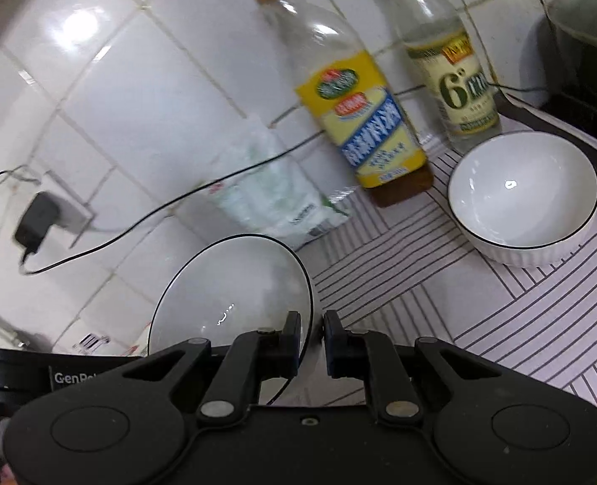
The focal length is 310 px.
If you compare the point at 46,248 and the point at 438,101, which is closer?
the point at 438,101

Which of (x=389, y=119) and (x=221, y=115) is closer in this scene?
(x=389, y=119)

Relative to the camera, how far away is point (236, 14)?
0.247m

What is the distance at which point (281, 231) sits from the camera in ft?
1.102

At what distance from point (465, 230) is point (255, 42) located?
0.263m

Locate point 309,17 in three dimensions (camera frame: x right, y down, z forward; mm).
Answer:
(7, -193, 217)

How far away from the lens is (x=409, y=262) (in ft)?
0.873

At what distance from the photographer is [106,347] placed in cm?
50.7

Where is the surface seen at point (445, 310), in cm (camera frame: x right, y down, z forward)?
(11.2, 5.2, 21.7)

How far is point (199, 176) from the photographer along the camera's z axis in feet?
1.145

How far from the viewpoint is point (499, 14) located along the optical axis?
258 millimetres

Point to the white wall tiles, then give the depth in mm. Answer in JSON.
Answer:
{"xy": [103, 96], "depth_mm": 266}

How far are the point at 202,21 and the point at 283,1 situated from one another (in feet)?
0.307

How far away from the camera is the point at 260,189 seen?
31.9 centimetres

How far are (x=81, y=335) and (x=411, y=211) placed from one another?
0.603 meters

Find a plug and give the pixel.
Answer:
[36, 224]

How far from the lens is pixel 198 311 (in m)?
0.189

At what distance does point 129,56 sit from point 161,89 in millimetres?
55
